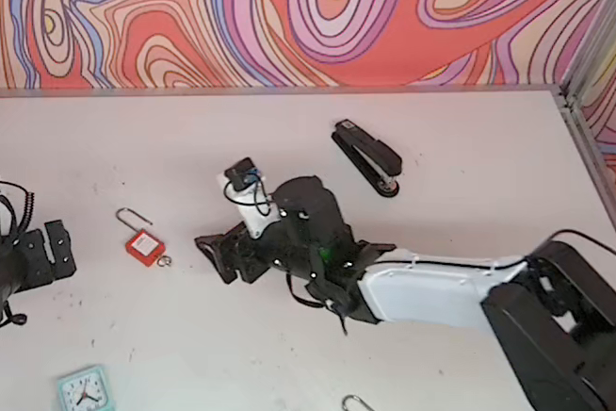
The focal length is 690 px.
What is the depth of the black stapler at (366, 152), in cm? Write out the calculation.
Endpoints: (336, 121), (397, 183)
Actual size ≈ 14.8 cm
Size in pixels = √((397 - 336)² + (183 - 121)²) = 87 px
Depth = focal length · actual size / size in pixels = 690 · 14.8 / 87 = 117.4 cm
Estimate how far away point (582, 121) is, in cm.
127.5
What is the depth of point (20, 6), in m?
1.14
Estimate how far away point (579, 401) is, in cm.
49.9
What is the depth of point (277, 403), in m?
0.88
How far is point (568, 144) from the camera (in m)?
1.18
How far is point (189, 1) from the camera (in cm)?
114.7
